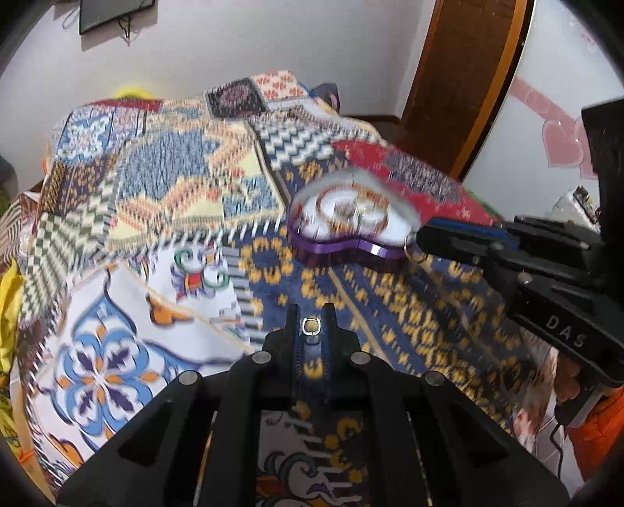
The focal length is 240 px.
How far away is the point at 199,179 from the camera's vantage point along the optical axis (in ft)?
0.695

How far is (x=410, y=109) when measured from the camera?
67.21 inches

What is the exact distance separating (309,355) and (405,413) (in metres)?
0.087

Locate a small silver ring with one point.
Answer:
(311, 326)

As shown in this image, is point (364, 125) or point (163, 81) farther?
point (163, 81)

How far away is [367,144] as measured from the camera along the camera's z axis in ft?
0.993

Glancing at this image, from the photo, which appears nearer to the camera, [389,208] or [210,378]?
[210,378]

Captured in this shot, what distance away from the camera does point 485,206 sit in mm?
273

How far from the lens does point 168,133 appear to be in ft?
0.816

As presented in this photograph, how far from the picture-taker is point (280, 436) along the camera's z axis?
8.7 centimetres

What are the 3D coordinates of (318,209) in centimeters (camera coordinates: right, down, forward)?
(0.5, -3.2, 18.1)

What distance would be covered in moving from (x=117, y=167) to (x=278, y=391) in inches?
11.86

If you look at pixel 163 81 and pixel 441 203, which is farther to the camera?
pixel 163 81

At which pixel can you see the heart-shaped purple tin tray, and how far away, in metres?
(343, 250), 0.162 metres

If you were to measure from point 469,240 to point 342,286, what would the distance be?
3.66 inches

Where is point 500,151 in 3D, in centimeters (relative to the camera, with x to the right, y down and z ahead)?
(86.1, -45.6, 77.4)

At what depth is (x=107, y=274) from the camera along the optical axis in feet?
0.411

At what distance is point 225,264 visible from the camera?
17.0cm

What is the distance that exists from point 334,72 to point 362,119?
0.565 meters

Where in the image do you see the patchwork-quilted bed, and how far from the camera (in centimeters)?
[164, 187], 19.8 centimeters
